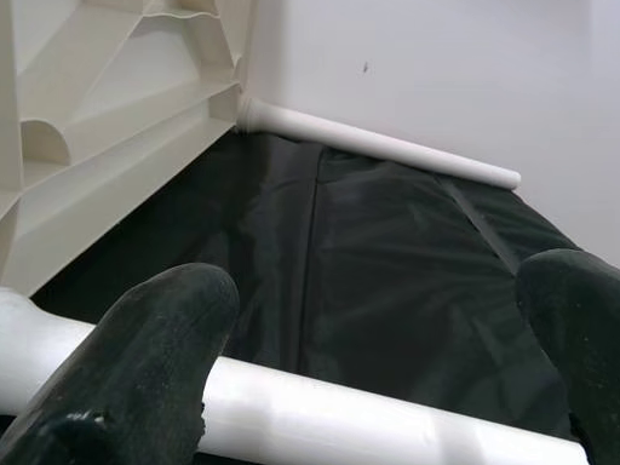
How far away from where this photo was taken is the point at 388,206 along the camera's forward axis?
448mm

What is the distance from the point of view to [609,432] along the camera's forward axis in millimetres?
71

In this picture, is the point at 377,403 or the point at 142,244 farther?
the point at 142,244

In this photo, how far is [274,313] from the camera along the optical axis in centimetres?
26.0

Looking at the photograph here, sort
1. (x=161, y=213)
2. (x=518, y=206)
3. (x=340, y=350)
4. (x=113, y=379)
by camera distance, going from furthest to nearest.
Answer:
(x=518, y=206) > (x=161, y=213) > (x=340, y=350) > (x=113, y=379)

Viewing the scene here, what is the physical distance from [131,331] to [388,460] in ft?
0.440

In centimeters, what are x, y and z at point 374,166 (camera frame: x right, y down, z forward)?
(7.4, -7.6, 56.0)

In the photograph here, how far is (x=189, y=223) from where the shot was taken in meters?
0.325

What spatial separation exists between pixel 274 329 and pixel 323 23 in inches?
17.78

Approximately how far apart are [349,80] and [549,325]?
0.563 metres

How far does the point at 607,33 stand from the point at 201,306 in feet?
2.232

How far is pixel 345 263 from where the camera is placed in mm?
338

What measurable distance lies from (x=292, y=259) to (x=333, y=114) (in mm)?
360

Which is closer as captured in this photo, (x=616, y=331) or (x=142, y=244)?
(x=616, y=331)

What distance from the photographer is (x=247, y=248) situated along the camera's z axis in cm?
30.4

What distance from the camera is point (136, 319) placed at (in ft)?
0.235

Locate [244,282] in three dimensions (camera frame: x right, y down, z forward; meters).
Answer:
(-0.036, 0.027, 0.269)

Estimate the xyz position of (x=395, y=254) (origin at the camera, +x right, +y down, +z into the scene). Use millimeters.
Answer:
(63, 17, 362)

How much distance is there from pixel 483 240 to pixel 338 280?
0.165 m

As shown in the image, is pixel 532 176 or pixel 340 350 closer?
pixel 340 350

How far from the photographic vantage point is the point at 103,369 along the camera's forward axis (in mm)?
63

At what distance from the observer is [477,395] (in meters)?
0.240

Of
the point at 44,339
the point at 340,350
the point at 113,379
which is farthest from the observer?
the point at 340,350
